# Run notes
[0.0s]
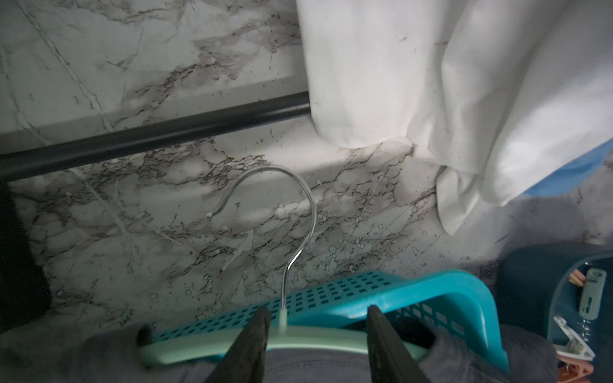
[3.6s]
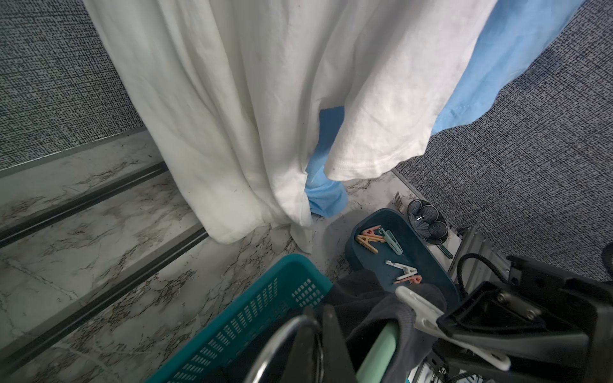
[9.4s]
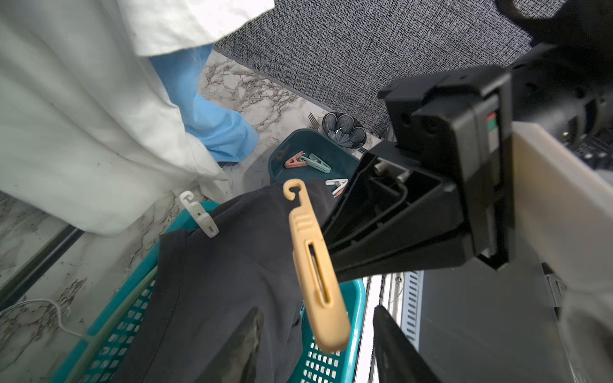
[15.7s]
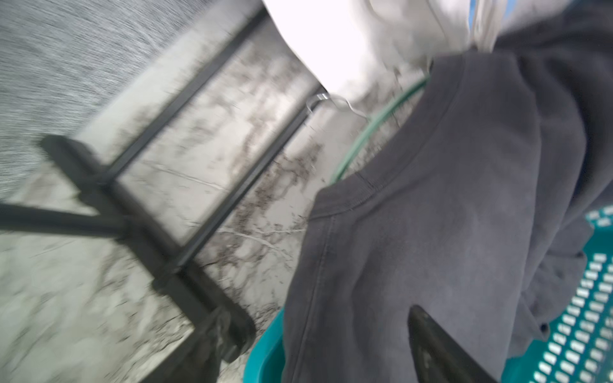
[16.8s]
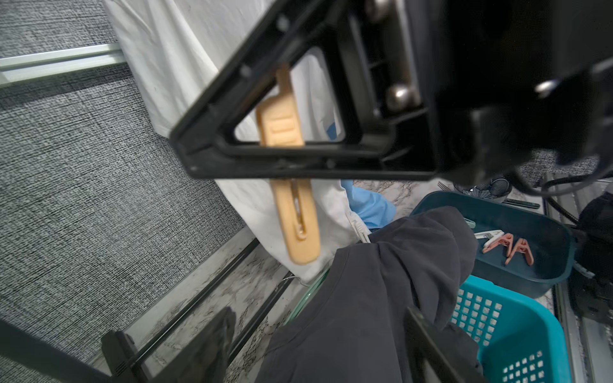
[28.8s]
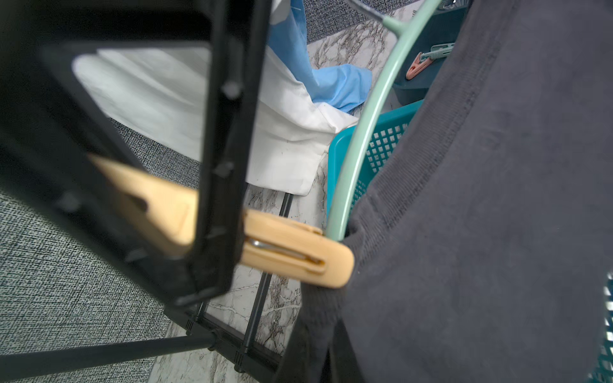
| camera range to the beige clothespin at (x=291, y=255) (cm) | 7.1 |
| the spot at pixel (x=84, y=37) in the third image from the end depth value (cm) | 32.4 |
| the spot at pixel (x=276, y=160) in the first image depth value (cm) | 21.1 |
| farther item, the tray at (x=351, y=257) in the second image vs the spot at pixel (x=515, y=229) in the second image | spot at pixel (x=515, y=229) in the second image |
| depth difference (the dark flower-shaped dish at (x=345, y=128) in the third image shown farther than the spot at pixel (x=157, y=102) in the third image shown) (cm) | 28.9 |
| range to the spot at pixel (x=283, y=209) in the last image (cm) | 45.5 |
